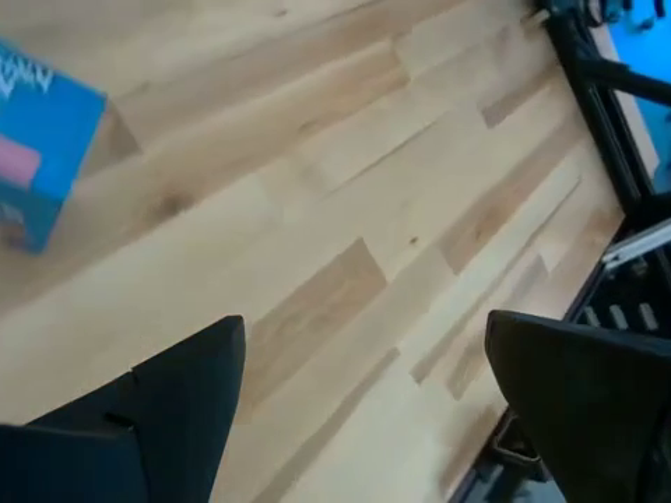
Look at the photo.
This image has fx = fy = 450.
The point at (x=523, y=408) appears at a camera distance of 9.1 cm.
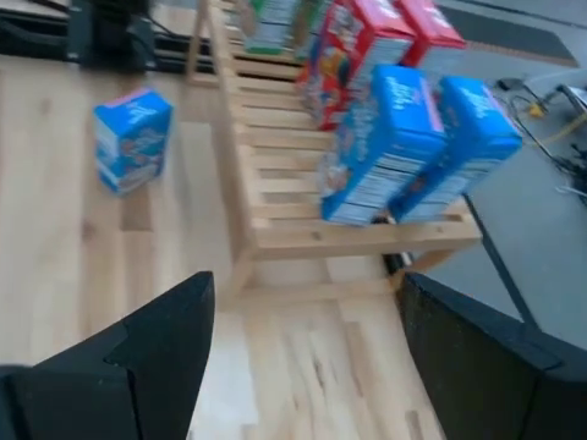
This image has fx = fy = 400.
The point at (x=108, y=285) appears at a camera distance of 43.4 cm.
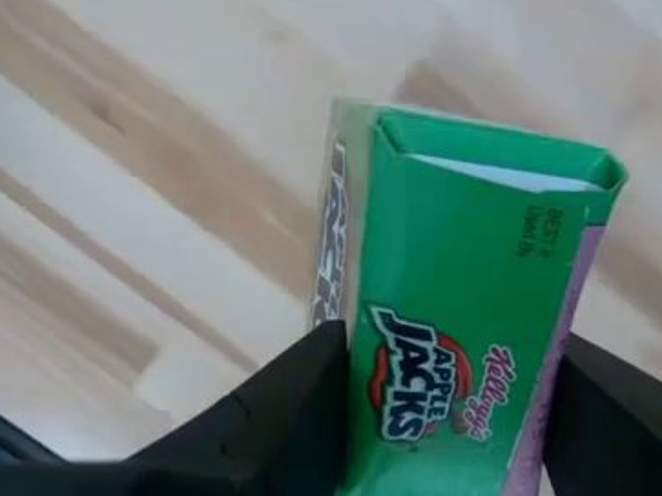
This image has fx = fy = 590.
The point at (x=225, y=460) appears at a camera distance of 6.0 cm.
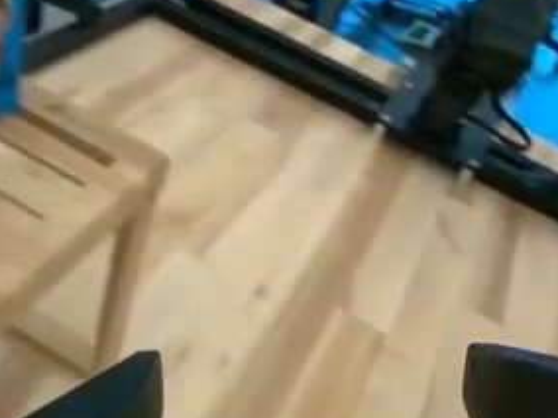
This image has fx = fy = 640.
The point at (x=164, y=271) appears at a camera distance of 48.1 cm.
